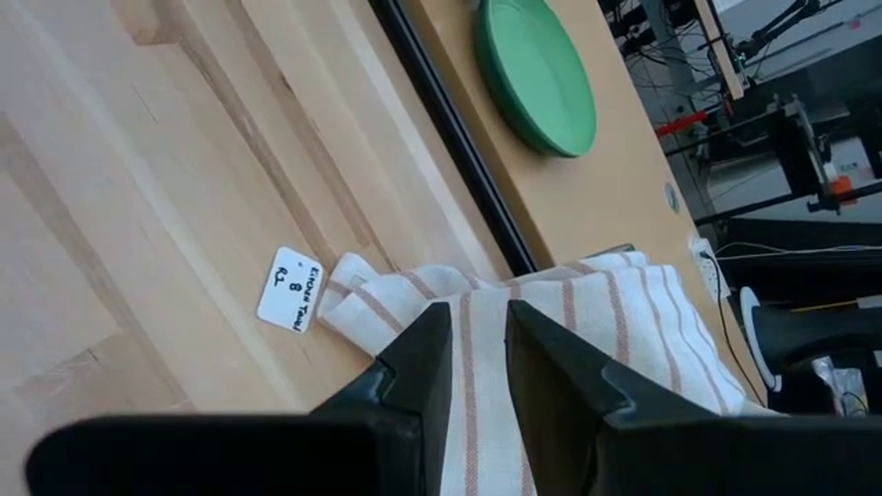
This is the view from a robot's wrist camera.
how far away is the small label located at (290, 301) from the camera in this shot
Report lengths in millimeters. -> 285 mm
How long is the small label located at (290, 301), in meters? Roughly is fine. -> 0.05 m
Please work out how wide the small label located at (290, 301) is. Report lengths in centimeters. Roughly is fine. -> 3 cm
